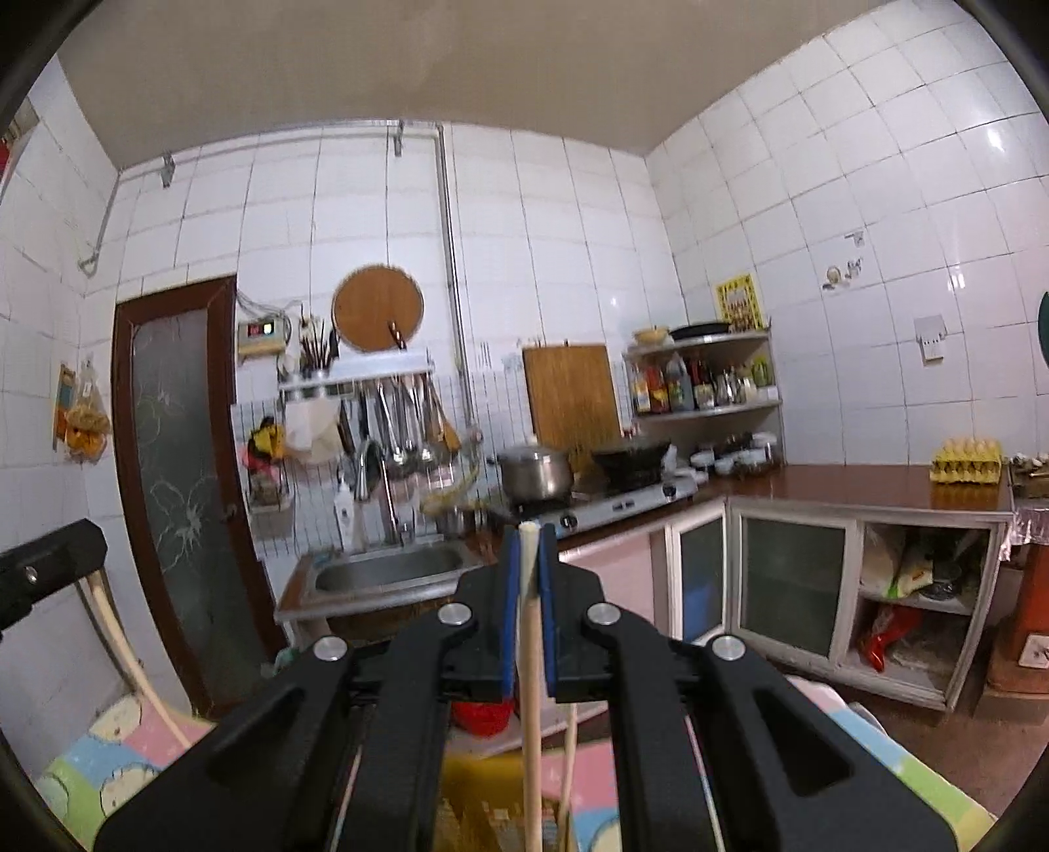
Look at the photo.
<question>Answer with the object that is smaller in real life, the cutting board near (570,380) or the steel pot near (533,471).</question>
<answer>the steel pot</answer>
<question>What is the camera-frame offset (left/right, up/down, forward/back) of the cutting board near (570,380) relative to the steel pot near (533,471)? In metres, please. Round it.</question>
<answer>0.17 m to the right, then 0.35 m up, then 0.49 m forward</answer>
